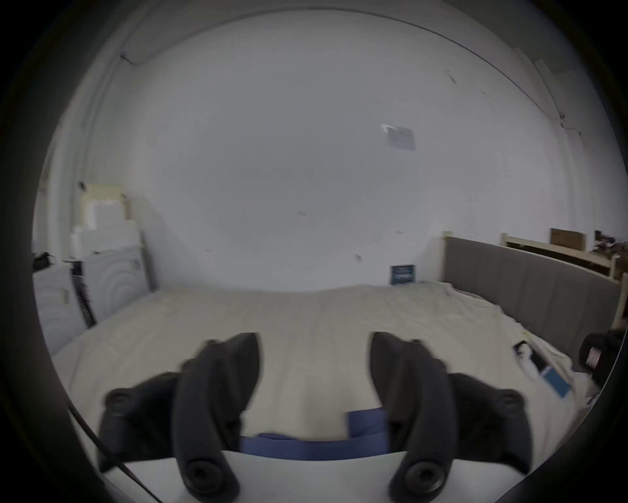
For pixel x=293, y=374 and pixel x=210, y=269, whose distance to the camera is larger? pixel x=210, y=269
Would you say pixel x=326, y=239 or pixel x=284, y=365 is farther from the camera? pixel x=326, y=239
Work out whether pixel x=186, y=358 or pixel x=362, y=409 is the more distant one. pixel x=186, y=358
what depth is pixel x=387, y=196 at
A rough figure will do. approximately 1065 mm
